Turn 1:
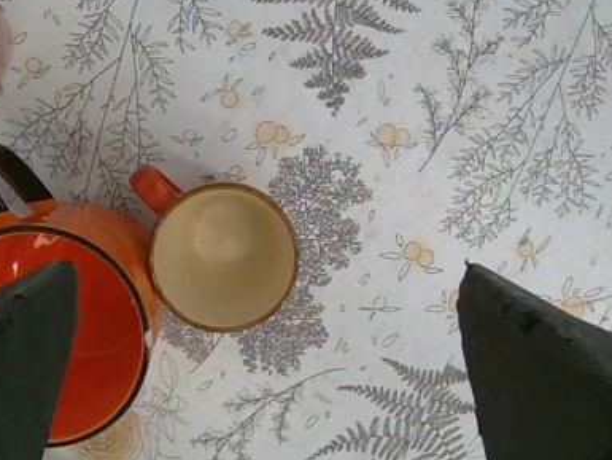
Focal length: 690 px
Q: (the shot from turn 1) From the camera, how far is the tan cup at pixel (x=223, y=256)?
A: about 293 mm
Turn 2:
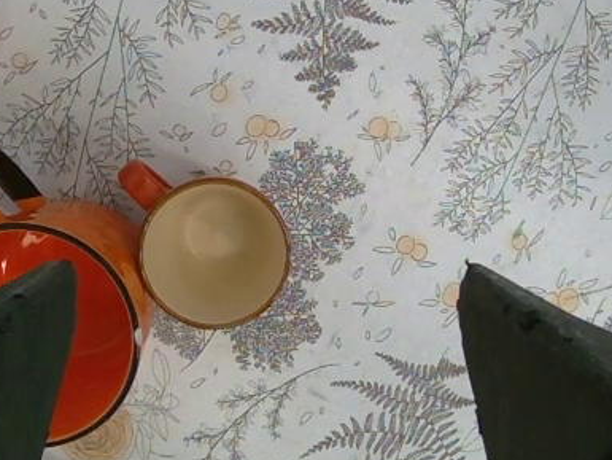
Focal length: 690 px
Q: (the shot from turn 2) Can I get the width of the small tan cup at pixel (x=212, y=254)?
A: about 61 mm
